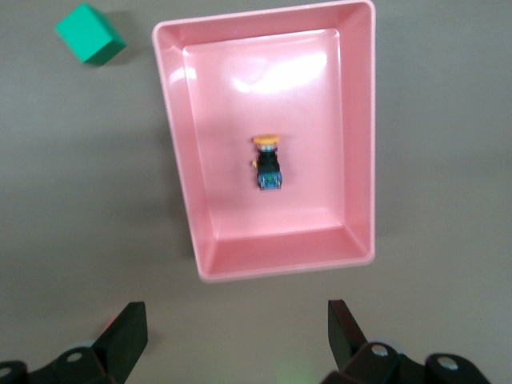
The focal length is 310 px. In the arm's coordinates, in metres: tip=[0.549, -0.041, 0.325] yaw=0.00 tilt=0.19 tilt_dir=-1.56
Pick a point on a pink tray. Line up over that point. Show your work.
Pink tray: at (289, 72)
Spot straight below the gripper: (247, 168)
Offset right in the image ≈ 0.061 m
Offset up in the image ≈ 0.138 m
Image right, in the arm's axes = (cos(yaw), sin(yaw)) = (cos(0.00), sin(0.00)) = (1.000, 0.000)
Image up, in the arm's axes = (-sin(yaw), cos(yaw)) = (0.000, 1.000)
Move = offset right · image right + offset up · image up = 0.061 · (1.000, 0.000) + 0.138 · (0.000, 1.000) = (0.061, 0.138) m
New position = tip + move = (0.549, -0.041) + (0.061, 0.138) = (0.610, 0.097) m
Length of the move = √(0.061² + 0.138²) = 0.151 m
Lined up already (within 0.02 m)? 0.151 ≥ 0.02, so no
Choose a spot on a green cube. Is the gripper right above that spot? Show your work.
Green cube: at (86, 30)
Spot straight below the gripper: (247, 168)
Offset right in the image ≈ -0.191 m
Offset up in the image ≈ 0.187 m
Image right, in the arm's axes = (cos(yaw), sin(yaw)) = (cos(0.00), sin(0.00)) = (1.000, 0.000)
Image up, in the arm's axes = (-sin(yaw), cos(yaw)) = (0.000, 1.000)
Move = offset right · image right + offset up · image up = -0.191 · (1.000, 0.000) + 0.187 · (0.000, 1.000) = (-0.191, 0.187) m
New position = tip + move = (0.549, -0.041) + (-0.191, 0.187) = (0.358, 0.146) m
Length of the move = √((-0.191)² + 0.187²) = 0.267 m
Lined up (within 0.02 m)? 0.267 ≥ 0.02, so no
